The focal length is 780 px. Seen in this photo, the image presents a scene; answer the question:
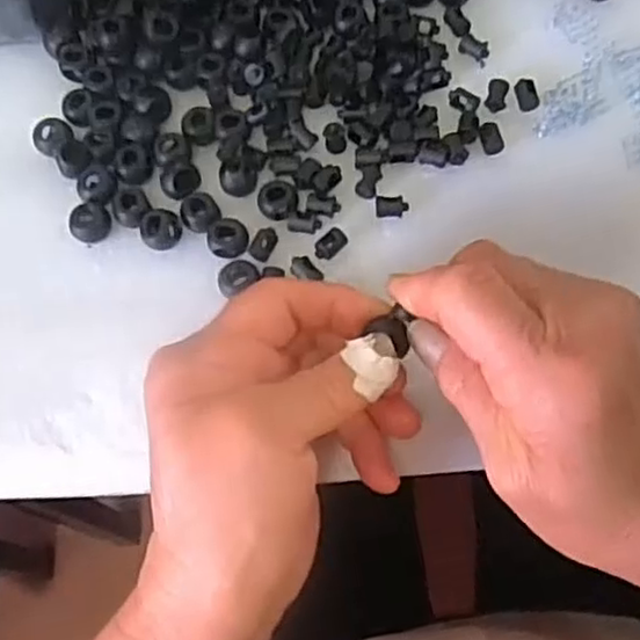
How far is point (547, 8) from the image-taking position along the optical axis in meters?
0.38

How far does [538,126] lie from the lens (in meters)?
0.35

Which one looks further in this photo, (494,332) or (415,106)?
(415,106)

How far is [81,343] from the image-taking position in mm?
339

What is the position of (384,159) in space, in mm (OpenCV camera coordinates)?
(29, -73, 351)

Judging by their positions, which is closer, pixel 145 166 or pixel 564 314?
pixel 564 314

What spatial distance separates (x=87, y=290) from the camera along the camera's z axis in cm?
34.7

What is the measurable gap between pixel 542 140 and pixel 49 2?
24.2 cm

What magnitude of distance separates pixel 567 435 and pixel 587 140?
182mm

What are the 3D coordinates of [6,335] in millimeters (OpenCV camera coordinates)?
(-132, 6, 340)

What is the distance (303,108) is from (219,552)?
0.21 metres

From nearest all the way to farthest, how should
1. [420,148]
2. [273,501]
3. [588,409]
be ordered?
[588,409], [273,501], [420,148]

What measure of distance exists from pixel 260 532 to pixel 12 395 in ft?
0.47

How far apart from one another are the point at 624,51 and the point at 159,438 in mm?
283

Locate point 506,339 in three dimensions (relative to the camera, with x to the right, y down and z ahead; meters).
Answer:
(0.055, 0.006, 0.229)

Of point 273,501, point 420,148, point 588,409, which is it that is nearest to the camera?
point 588,409

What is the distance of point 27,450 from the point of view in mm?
323

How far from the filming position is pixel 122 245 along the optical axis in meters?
0.35

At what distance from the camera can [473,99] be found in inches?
14.15

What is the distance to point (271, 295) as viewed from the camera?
27.4 centimetres

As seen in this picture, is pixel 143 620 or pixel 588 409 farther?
pixel 143 620

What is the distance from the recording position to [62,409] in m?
0.33

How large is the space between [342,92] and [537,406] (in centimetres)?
19.8
